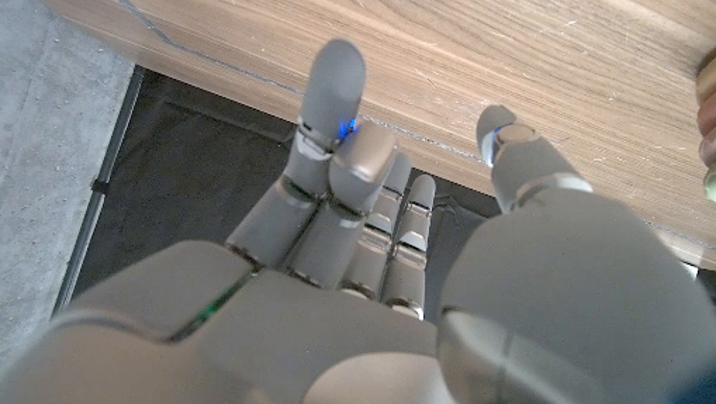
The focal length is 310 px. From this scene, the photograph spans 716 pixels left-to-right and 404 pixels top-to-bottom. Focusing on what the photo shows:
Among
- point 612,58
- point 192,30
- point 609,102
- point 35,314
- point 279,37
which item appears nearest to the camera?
point 612,58

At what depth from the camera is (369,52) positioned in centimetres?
30.6

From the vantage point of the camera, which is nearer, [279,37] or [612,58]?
[612,58]

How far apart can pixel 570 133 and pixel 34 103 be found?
826mm

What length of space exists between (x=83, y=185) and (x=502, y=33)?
876 millimetres

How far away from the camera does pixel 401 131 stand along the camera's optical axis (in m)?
0.52

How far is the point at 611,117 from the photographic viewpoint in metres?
0.26

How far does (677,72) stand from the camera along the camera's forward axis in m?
0.18

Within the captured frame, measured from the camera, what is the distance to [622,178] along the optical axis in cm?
37.0

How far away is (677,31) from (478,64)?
12.2 cm

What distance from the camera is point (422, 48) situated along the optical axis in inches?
10.45

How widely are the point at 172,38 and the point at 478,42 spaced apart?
44.6 cm

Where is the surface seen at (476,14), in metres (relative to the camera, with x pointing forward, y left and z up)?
(0.206, -0.079, 0.114)

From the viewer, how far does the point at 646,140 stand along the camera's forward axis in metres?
0.27

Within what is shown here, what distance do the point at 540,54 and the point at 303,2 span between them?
18.9cm

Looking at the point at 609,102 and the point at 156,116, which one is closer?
the point at 609,102

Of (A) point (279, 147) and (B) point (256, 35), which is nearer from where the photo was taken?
(B) point (256, 35)

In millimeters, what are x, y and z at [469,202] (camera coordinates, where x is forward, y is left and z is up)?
(768, -281, -1)

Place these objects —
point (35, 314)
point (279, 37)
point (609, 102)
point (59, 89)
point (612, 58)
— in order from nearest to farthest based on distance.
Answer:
point (612, 58)
point (609, 102)
point (279, 37)
point (59, 89)
point (35, 314)

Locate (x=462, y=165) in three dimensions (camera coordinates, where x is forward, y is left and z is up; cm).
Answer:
(58.1, -19.8, 6.3)

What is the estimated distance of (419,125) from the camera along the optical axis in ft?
1.50

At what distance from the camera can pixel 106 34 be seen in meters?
0.59

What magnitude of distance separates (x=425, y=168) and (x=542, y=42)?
513 millimetres
